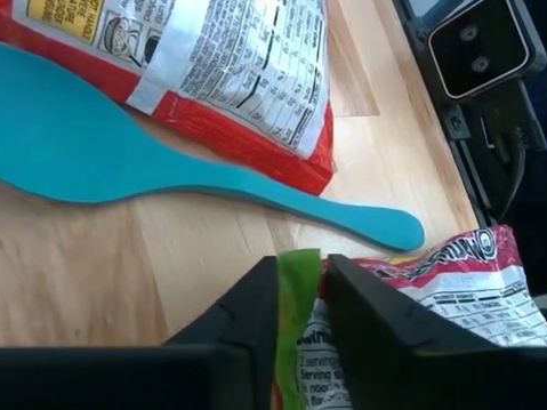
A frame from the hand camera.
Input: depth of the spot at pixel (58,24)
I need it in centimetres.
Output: 8.5 centimetres.
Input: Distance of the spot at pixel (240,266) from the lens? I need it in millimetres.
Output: 123 millimetres.
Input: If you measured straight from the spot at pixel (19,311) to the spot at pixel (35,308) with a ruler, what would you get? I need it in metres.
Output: 0.003 metres.
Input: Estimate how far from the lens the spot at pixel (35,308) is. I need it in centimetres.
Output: 9.0 centimetres.
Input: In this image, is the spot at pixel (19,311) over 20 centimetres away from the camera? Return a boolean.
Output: False
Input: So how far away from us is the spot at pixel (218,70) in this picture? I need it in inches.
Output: 4.2 inches.
